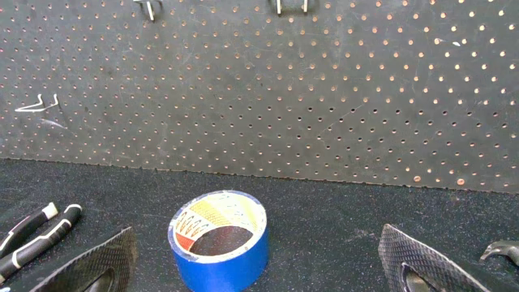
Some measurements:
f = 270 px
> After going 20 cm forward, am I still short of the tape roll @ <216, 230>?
no
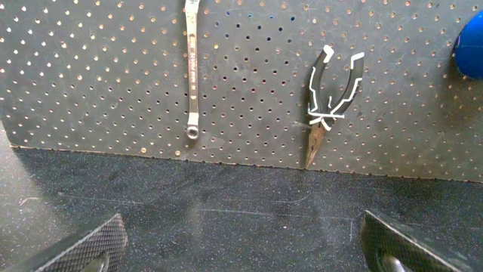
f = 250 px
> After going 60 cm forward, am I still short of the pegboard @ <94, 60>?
no
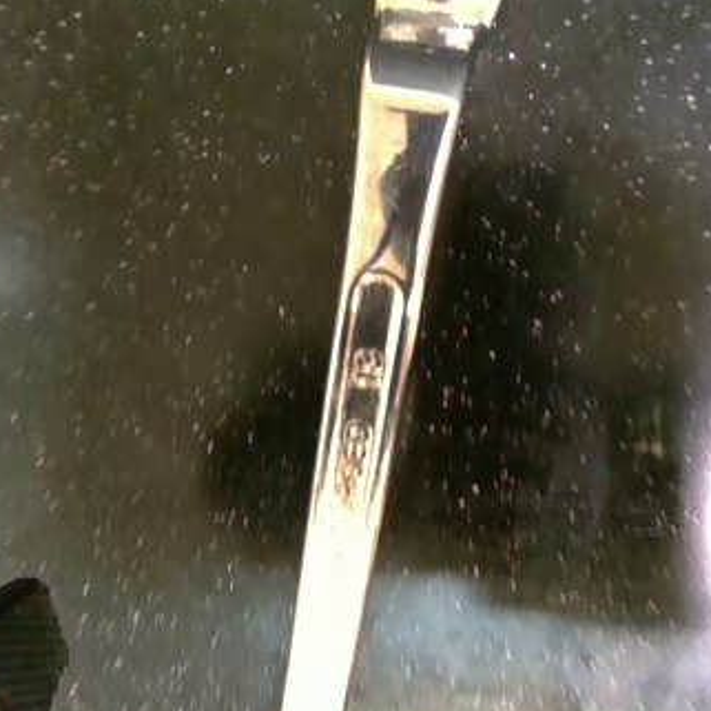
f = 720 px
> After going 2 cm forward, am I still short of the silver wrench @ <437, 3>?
yes
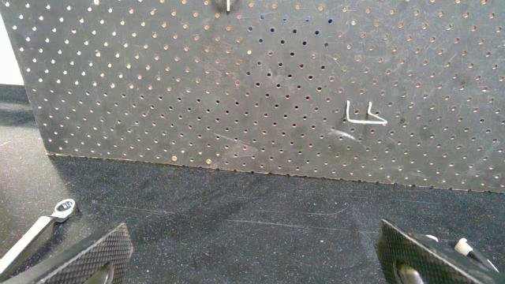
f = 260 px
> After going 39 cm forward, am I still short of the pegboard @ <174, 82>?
no
